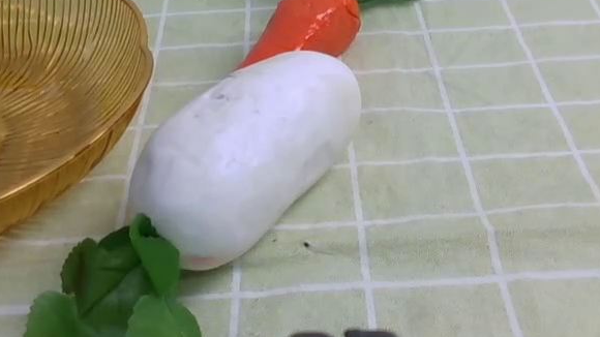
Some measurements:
Question: I want to know how far point column 179, row 226 is from the green tablecloth seen at column 560, row 236.
1: 26cm 2: 45cm 3: 14cm 4: 80cm
Answer: 3: 14cm

Question: Which would the camera see as farther away: the green tablecloth seen at column 560, row 236 or point column 177, row 265?
1: the green tablecloth seen at column 560, row 236 2: point column 177, row 265
Answer: 1: the green tablecloth seen at column 560, row 236

Question: Which sits closer to the camera, point column 441, row 323 or point column 132, row 66, in this frame?
1: point column 441, row 323 2: point column 132, row 66
Answer: 1: point column 441, row 323

Question: Camera-to-point column 549, row 299 range?
1: 47cm 2: 93cm 3: 33cm 4: 66cm
Answer: 3: 33cm

Question: For the log: distance between point column 549, row 299 and point column 132, row 66?
1: 30cm 2: 21cm
Answer: 2: 21cm

Question: Which sits further from the lens, point column 176, row 121 or point column 528, row 81?
1: point column 176, row 121 2: point column 528, row 81
Answer: 2: point column 528, row 81

Question: Guess how far point column 179, row 226 is from the lens.
1: 16cm 2: 4cm 3: 32cm 4: 8cm
Answer: 3: 32cm

